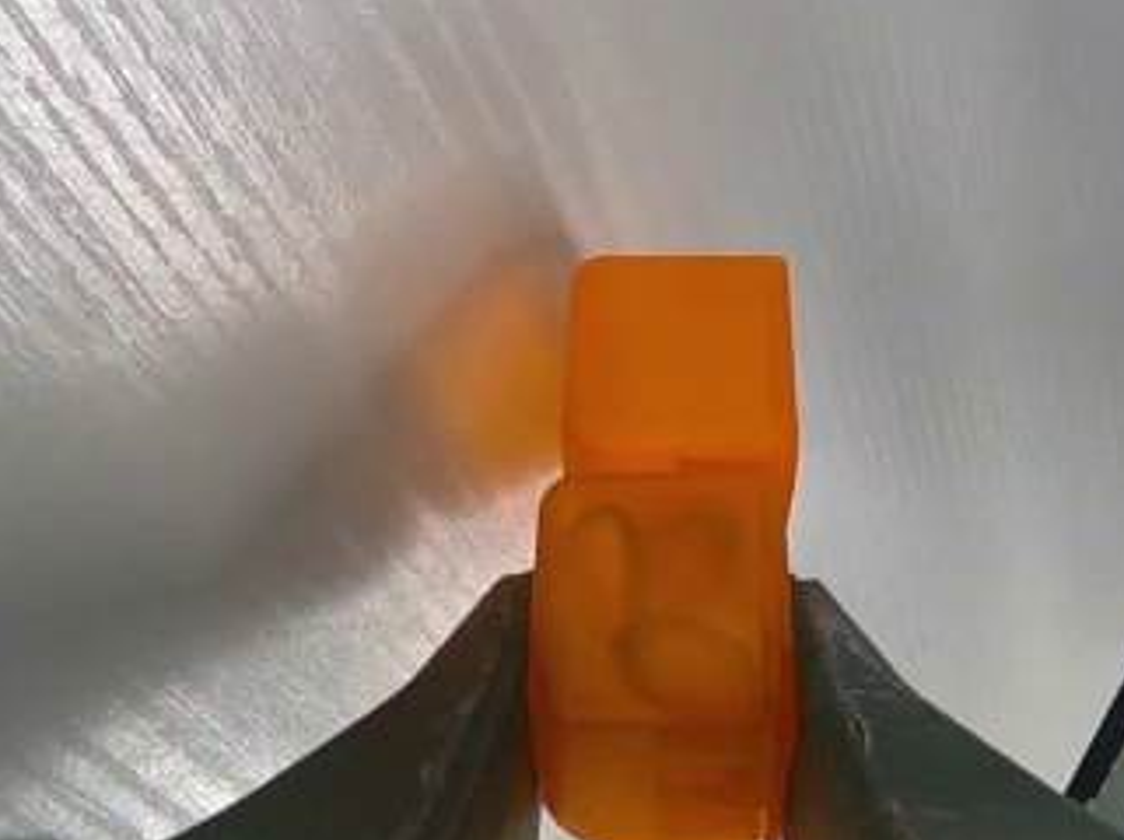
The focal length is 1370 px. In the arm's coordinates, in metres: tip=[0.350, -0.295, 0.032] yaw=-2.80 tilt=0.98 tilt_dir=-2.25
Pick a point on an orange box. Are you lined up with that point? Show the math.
Orange box: pixel (677, 540)
Spot straight below the gripper: (501, 539)
Offset right in the picture ≈ -0.014 m (measured parallel to the ground, though from here the point appears right of the landing spot)
Offset up in the picture ≈ 0.019 m
Picture right, in the arm's axes = (cos(yaw), sin(yaw)) = (cos(-2.80), sin(-2.80)) = (-0.942, -0.335)
Picture up, in the arm's axes = (-sin(yaw), cos(yaw)) = (0.335, -0.942)
Move = offset right × picture right + offset up × picture up = -0.014 × (-0.942, -0.335) + 0.019 × (0.335, -0.942) = (0.020, -0.013) m
Goal = tip + move = (0.350, -0.295) + (0.020, -0.013) = (0.370, -0.308) m
Length of the move = √(0.020² + (-0.013)²) = 0.024 m
Lined up (within 0.02 m)? 0.024 ≥ 0.02, so no
